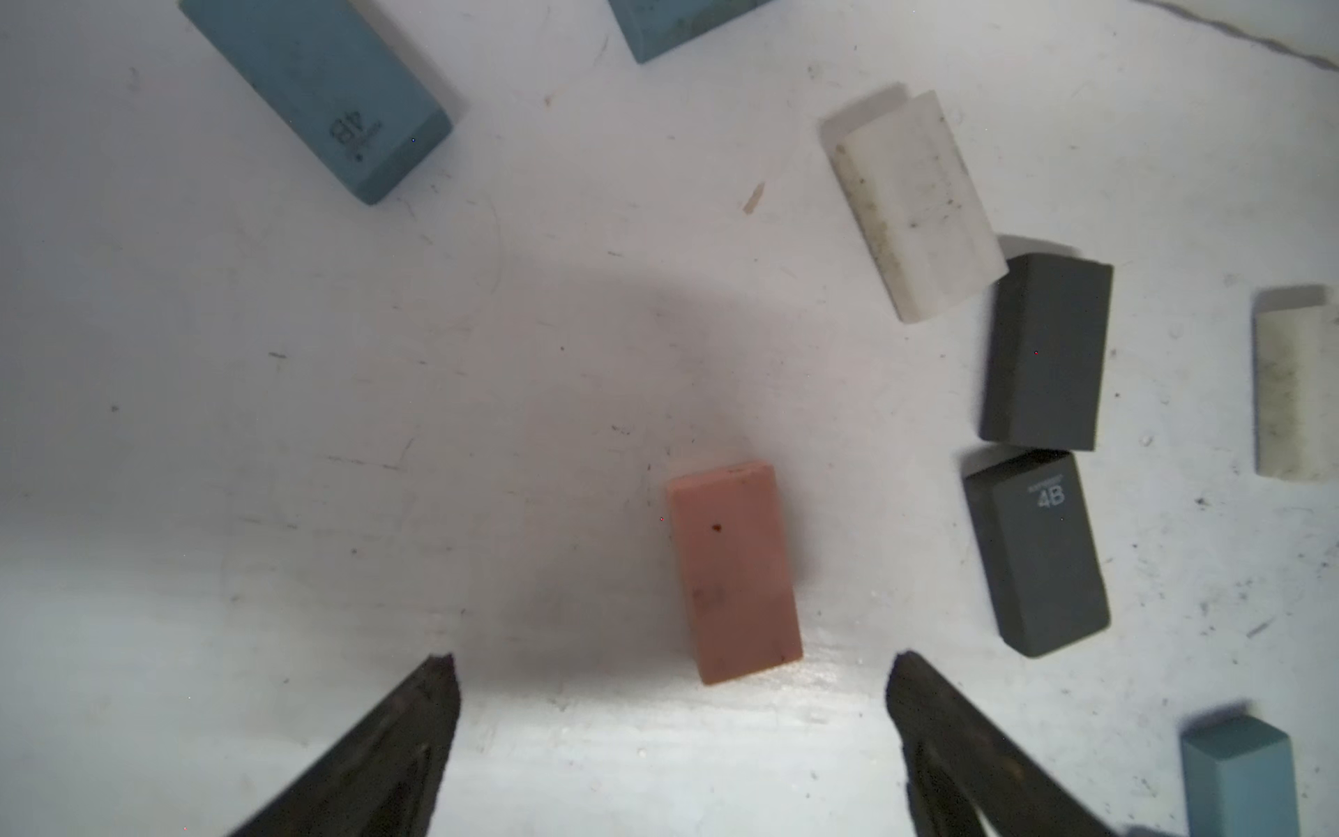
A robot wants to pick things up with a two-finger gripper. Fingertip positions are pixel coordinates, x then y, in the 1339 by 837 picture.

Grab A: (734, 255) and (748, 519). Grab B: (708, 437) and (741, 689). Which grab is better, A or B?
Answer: B

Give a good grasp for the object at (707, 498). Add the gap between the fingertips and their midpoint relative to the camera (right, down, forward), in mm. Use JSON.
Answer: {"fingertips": [[633, 589], [823, 541]], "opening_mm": 48, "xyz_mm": [15, 35, 113]}

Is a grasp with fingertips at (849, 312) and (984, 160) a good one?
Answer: Yes

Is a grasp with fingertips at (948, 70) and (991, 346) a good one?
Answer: No

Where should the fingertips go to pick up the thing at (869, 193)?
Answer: [[831, 264], [990, 170]]

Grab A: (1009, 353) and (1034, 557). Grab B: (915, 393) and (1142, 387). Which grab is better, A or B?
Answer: B

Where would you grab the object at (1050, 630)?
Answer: [[931, 462], [1108, 451]]

